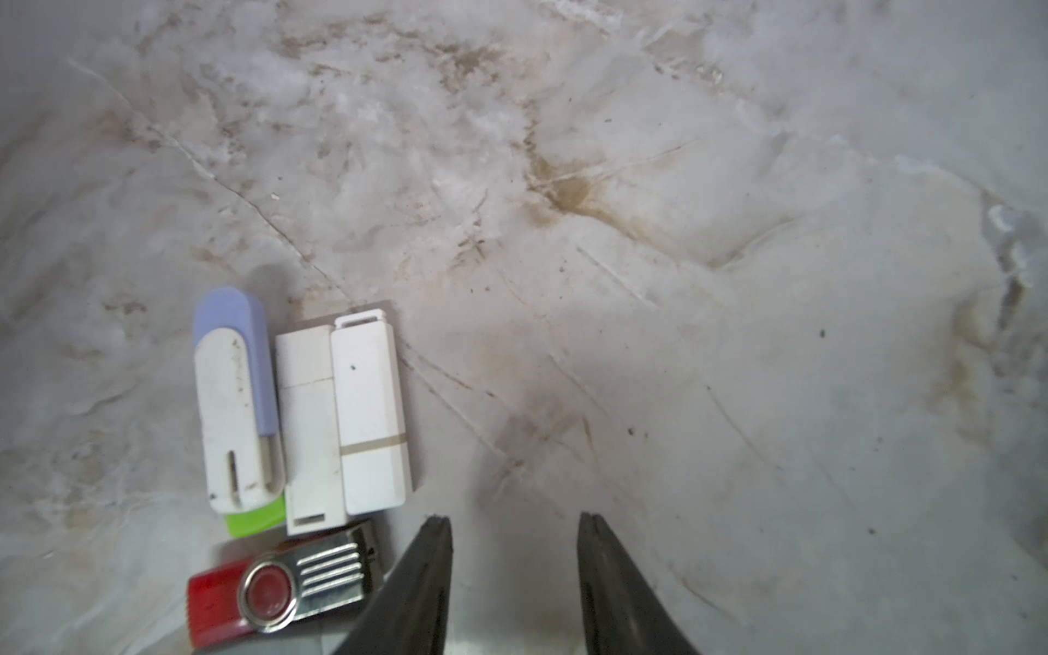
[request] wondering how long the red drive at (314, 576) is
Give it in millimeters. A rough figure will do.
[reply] 54
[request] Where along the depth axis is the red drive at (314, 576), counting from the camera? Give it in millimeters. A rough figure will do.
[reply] 102
